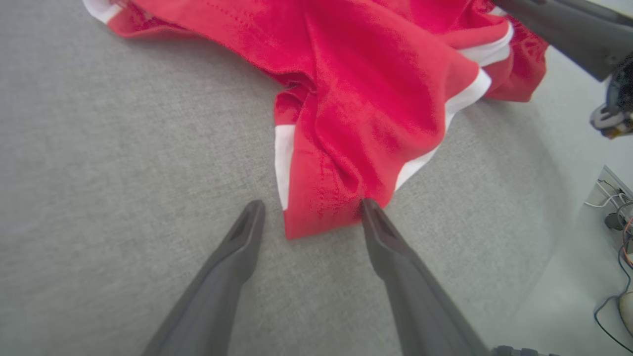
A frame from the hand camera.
The range from the camera to pixel (133, 239) is 3.2 inches.
The depth of pixel (151, 187) is 3.6 inches.
Pixel (423, 107) is at a depth of 4.3 inches.
In camera coordinates, pixel (367, 15) has a depth of 3.7 inches.
How much farther pixel (488, 316) is than pixel (440, 43) from the camera: 1.1 inches.
Looking through the camera, pixel (126, 274) is about 3.1 inches away.
